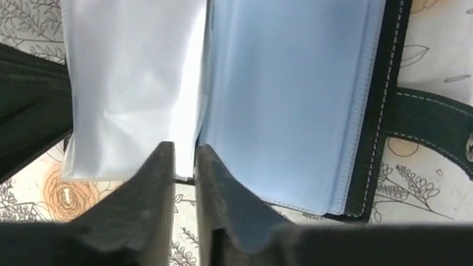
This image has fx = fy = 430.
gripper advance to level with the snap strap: 1 cm.
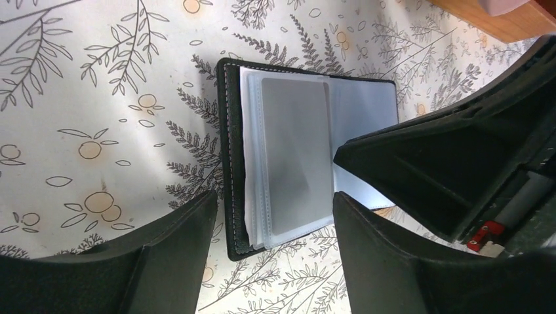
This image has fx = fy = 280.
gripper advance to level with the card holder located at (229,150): 1 cm.
